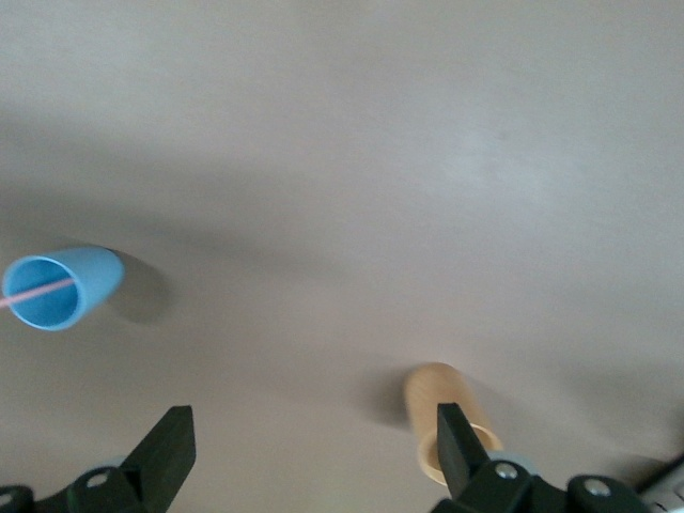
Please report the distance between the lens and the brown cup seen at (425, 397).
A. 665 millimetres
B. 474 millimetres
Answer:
B.
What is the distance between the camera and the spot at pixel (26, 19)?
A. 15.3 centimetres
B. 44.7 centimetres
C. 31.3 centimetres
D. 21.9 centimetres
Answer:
B.
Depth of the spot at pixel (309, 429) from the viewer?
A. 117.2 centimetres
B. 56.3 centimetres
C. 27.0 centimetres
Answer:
B.
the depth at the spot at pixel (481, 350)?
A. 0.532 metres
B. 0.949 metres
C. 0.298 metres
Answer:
A.
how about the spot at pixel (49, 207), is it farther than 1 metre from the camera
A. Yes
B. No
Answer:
B.
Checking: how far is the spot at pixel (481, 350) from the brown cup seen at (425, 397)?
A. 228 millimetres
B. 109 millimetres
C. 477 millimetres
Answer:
B.
